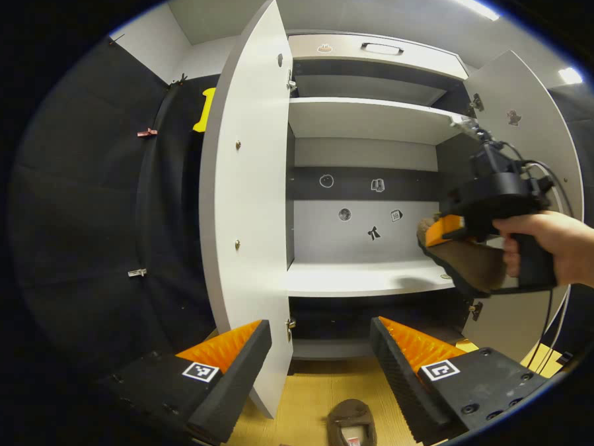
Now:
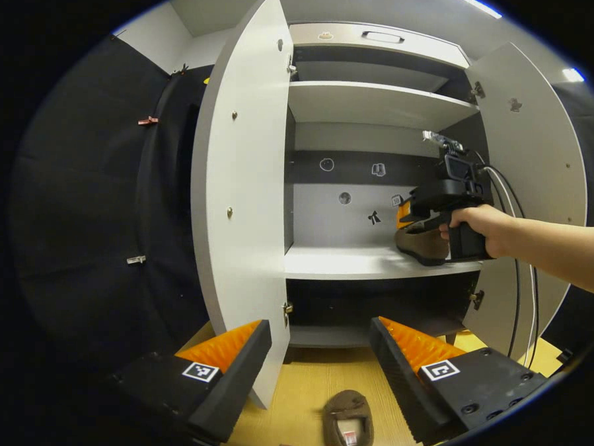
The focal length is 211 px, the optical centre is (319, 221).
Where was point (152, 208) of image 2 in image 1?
[152, 221]
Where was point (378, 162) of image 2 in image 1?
[377, 177]
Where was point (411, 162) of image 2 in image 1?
[409, 177]
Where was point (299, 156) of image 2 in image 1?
[299, 173]
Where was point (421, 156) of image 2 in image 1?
[420, 170]
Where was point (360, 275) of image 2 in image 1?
[360, 292]
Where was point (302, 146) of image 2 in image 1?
[302, 162]
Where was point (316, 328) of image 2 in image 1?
[318, 341]
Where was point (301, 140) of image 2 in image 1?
[301, 156]
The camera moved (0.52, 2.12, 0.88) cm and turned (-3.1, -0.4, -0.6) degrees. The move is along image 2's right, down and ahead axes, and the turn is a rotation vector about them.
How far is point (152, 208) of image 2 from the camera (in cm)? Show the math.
Match in image 1: (152, 221)
Lens distortion: too large to triangulate
Depth by eye ≈ 70.1 cm
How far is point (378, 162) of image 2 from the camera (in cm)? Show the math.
Match in image 1: (377, 177)
Lens distortion: too large to triangulate
Depth by eye ≈ 63.7 cm
